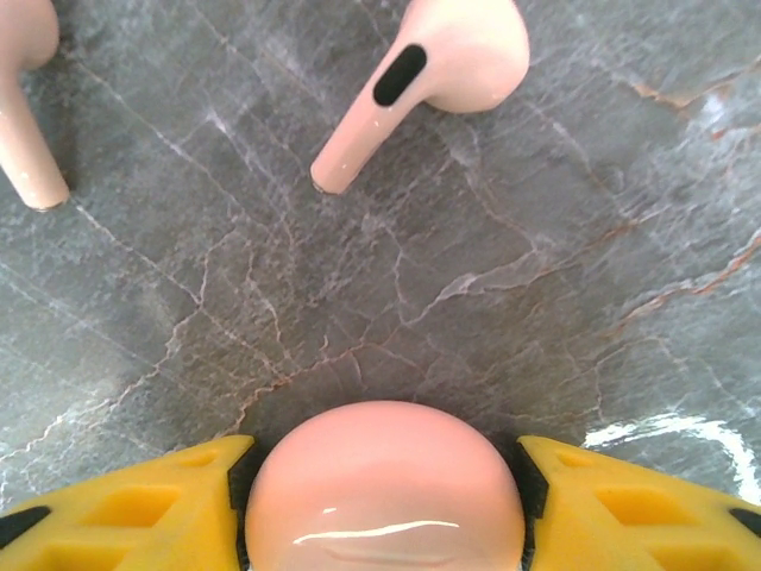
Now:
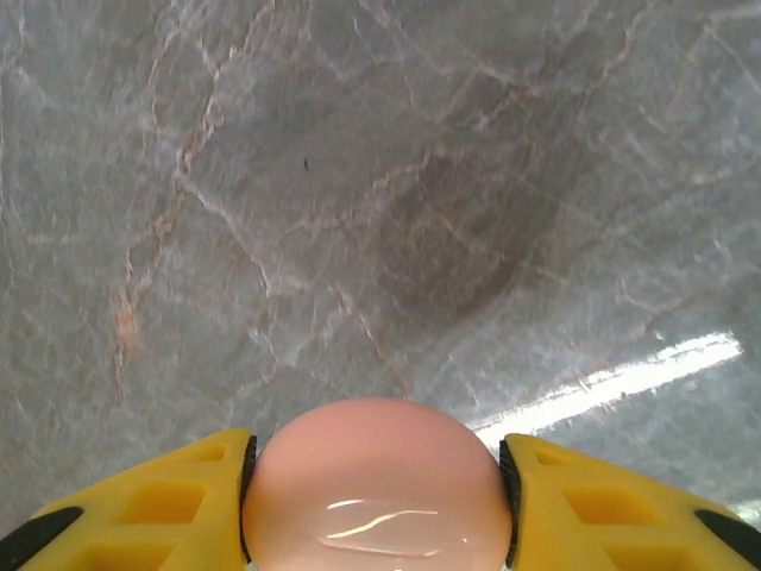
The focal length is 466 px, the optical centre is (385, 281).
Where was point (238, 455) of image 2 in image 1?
on the gripper
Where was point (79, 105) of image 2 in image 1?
out of view
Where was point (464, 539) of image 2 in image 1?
moved
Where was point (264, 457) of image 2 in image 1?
on the gripper
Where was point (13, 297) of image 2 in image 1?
out of view
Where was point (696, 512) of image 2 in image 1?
on the gripper
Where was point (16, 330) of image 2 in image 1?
out of view
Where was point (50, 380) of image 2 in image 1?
out of view
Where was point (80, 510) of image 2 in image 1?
on the gripper
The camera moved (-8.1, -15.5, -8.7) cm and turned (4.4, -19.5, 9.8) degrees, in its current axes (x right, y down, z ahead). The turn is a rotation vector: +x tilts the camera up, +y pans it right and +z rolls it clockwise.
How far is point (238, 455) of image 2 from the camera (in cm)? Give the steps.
In image 1: it moves with the camera, so can't triangulate
Estimated depth ~ 8.0 cm
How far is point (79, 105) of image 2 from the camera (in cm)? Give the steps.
In image 1: out of view, so can't triangulate
Estimated depth ~ 13.5 cm
